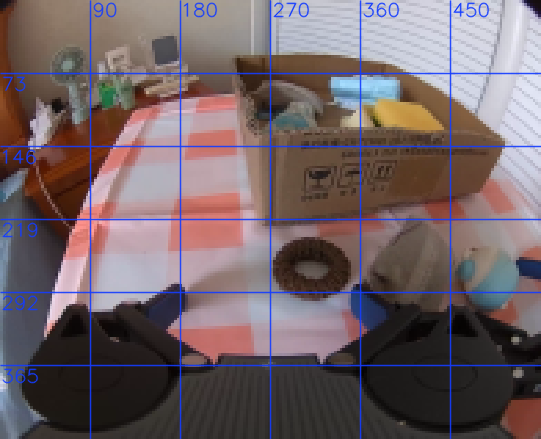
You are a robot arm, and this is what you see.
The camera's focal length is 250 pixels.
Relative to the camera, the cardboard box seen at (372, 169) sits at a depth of 16 cm.
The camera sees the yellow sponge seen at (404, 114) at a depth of 21 cm.
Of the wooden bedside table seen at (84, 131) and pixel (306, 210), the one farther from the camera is the wooden bedside table seen at (84, 131).
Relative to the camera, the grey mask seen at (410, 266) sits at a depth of 13 cm.
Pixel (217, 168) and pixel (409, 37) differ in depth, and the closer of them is pixel (217, 168).
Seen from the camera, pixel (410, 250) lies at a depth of 14 cm.
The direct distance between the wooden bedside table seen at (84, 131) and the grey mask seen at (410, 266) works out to 62 cm.
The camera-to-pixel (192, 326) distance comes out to 14 cm.
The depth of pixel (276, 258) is 16 cm.
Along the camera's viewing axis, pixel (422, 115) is 22 cm out.
